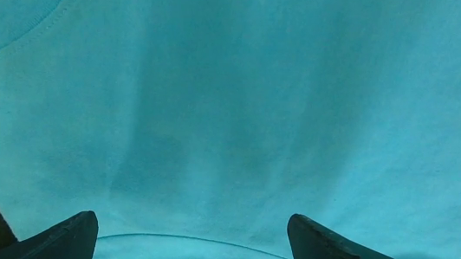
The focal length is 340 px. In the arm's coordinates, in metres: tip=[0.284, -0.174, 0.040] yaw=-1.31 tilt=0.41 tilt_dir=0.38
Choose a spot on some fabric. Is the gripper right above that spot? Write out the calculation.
Fabric: at (198, 107)
Going straight down, the gripper lands at: (196, 189)
Offset right in the picture ≈ 0.000 m
Offset up in the picture ≈ 0.043 m
Picture right, in the arm's axes = (cos(yaw), sin(yaw)) = (cos(-1.31), sin(-1.31)) = (0.258, -0.966)
Picture up, in the arm's axes = (-sin(yaw), cos(yaw)) = (0.966, 0.258)
Move = offset right · picture right + offset up · picture up = 0.000 · (0.258, -0.966) + 0.043 · (0.966, 0.258) = (0.042, 0.011) m
Target = tip + move = (0.284, -0.174) + (0.042, 0.011) = (0.326, -0.163) m
Length of the move = √(0.042² + 0.011²) = 0.043 m
Lined up (within 0.02 m)? 0.043 ≥ 0.02, so no
